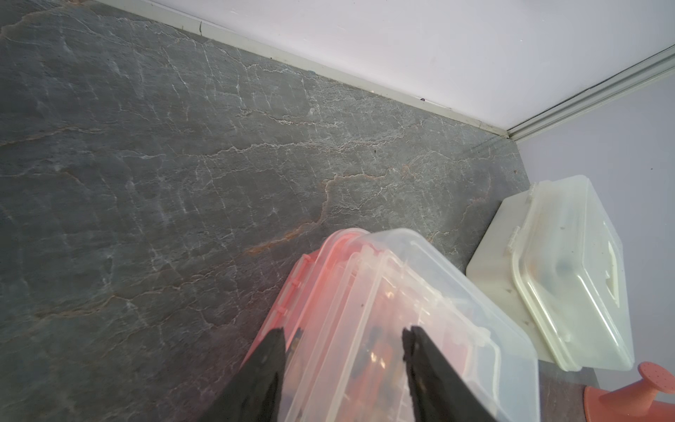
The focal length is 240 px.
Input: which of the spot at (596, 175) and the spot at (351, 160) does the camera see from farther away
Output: The spot at (596, 175)
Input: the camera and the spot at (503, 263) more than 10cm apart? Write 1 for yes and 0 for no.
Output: 1
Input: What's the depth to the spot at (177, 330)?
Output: Roughly 15.8cm
